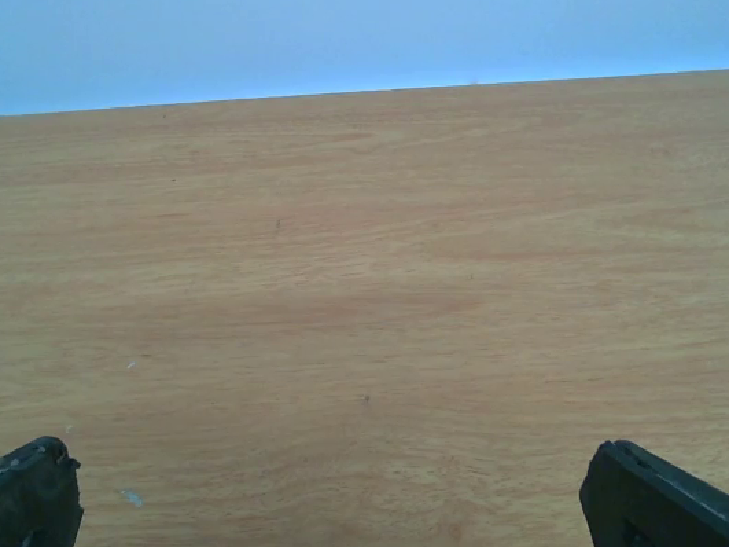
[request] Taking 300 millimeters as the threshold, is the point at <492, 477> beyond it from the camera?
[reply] no
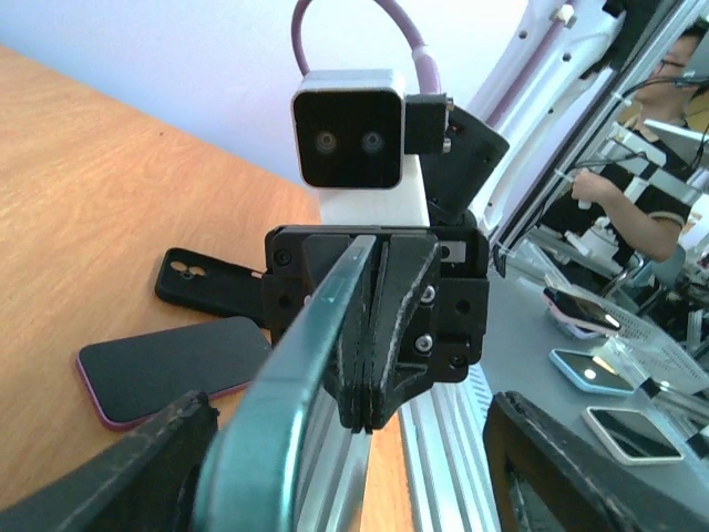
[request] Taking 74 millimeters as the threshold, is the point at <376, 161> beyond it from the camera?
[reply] yes
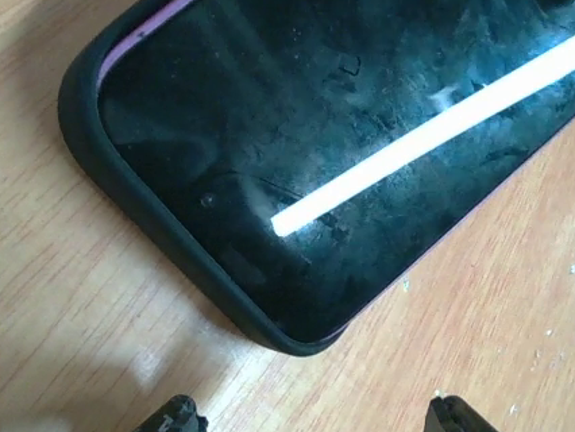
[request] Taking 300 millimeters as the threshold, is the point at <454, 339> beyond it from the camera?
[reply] no
